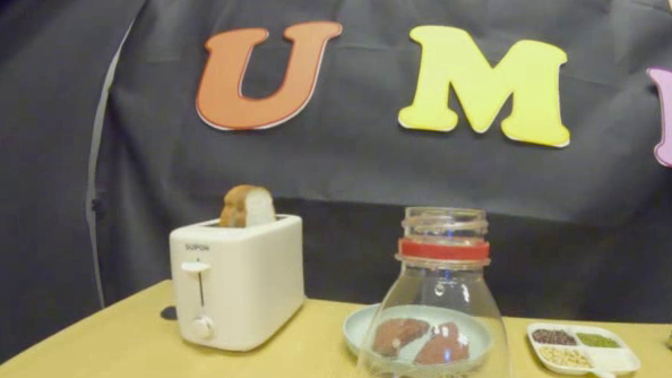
Input: Not the pixel distance, the real one: how far is the point at [548, 58] from the point at [491, 341]? Give it in centimeters. Leave out the unit.
Output: 82.3
Input: i need the depth for the point at [401, 161]
Give it in centimeters. Leave out the unit.
Output: 70.5
Input: Which object, the point at [365, 208] or the point at [491, 341], has more distance to the camera?
Output: point at [365, 208]
Input: Which is at less depth: the point at [496, 364] or the point at [548, 58]?
Output: point at [496, 364]
Input: Is the point at [565, 177] more distant from the camera than 30 cm?
Output: Yes
Input: What's the depth of the point at [139, 331] in this frame? Give it in centimeters. Leave out the unit.
Output: 47.4
Input: how far between the point at [565, 177] and the point at [401, 161]
Give it in centimeters. Leave out the unit.
Output: 33.4
